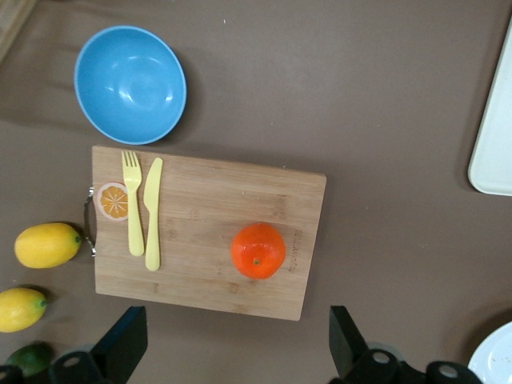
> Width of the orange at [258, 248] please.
Around 72 millimetres.
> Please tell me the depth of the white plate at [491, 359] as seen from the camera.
Around 508 millimetres.
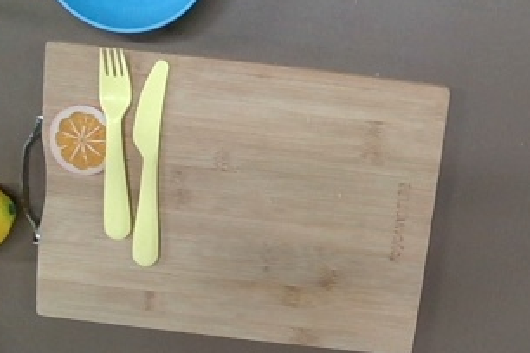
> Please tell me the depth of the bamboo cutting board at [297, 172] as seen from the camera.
Around 563 millimetres.
